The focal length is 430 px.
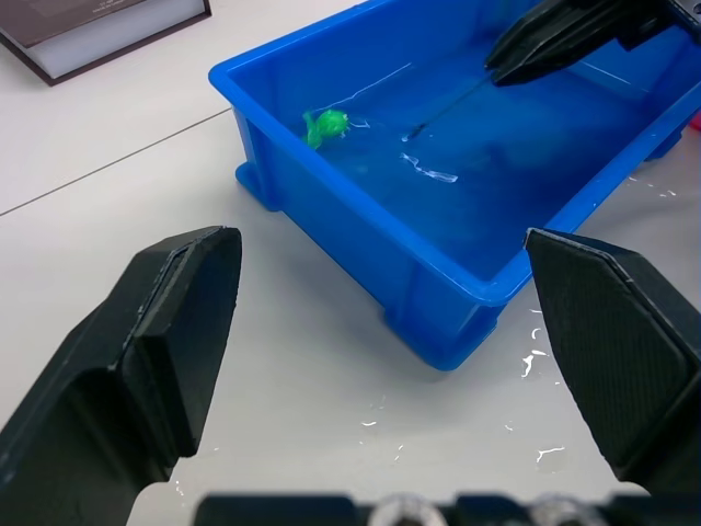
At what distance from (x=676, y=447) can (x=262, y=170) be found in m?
0.225

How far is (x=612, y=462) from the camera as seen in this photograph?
0.068 meters

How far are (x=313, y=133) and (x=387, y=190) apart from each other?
0.201ft

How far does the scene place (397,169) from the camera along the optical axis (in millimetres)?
282

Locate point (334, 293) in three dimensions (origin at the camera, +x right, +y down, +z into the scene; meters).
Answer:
(-0.008, 0.019, 0.250)

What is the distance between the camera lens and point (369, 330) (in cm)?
23.9

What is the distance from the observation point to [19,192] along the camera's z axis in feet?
0.962

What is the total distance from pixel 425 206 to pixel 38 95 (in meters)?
0.330

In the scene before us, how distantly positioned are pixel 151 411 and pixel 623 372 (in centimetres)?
7.1

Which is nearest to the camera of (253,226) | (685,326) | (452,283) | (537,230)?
(685,326)

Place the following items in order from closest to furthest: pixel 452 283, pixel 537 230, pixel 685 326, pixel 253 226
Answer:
1. pixel 685 326
2. pixel 537 230
3. pixel 452 283
4. pixel 253 226

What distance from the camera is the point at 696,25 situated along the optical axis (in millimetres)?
191

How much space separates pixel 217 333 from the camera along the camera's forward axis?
80 mm

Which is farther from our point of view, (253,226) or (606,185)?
(253,226)

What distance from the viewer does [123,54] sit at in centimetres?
38.1

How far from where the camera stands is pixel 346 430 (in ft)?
0.698

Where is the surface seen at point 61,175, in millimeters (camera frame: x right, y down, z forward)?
(-202, -59, 300)

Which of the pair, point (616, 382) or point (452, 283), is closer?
point (616, 382)

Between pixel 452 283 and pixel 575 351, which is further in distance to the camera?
pixel 452 283

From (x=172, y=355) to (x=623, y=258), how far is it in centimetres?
7.3

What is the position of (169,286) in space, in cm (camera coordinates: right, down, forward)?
(-2.7, 0.4, 6.4)

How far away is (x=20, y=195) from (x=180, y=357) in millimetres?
311

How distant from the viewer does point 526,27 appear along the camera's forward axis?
214 mm
